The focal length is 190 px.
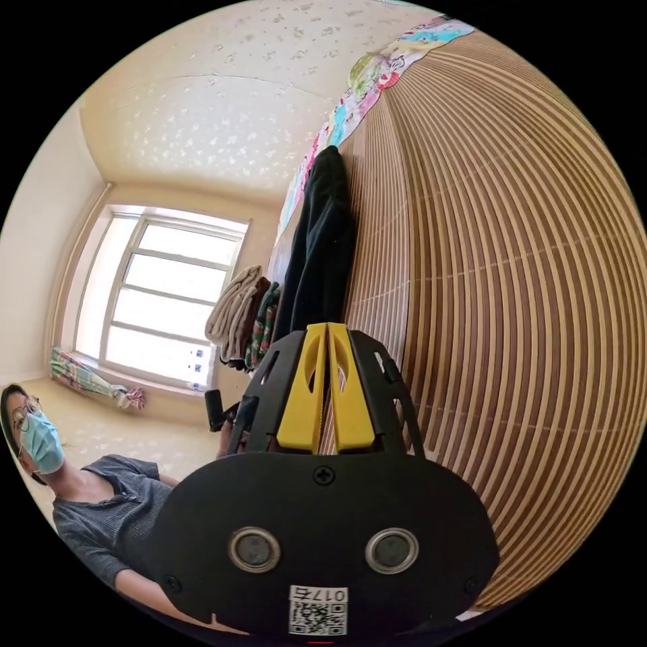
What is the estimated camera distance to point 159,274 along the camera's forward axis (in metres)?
1.38

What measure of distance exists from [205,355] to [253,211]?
145.1 cm

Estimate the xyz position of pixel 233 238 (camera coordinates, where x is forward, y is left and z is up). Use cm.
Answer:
(167.4, 92.9, 93.7)

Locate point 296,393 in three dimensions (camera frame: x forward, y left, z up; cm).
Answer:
(7.5, 1.2, -2.6)

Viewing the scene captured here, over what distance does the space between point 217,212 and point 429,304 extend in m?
2.09

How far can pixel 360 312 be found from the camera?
201 millimetres

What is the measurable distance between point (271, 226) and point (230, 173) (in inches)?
25.91

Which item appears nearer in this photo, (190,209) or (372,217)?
(372,217)

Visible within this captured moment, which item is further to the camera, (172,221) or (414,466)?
(172,221)

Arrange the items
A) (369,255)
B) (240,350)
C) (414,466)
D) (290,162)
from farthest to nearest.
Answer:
(290,162), (240,350), (369,255), (414,466)

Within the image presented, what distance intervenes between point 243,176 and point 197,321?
1.38 metres

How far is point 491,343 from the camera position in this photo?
79 millimetres

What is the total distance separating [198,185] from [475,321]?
2274mm

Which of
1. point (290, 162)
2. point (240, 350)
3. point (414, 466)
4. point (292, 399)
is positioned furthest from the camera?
point (290, 162)

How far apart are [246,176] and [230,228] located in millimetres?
554

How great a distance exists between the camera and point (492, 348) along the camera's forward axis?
0.258 ft

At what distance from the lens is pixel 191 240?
5.011 ft

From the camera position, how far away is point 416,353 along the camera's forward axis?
0.410ft

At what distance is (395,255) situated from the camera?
0.528ft

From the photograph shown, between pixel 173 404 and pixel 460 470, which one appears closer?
pixel 460 470

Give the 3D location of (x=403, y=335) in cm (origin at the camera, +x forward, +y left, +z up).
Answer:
(13.9, -6.1, -0.3)

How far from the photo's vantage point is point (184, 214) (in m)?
1.37

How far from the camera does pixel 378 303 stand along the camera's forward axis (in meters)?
0.17
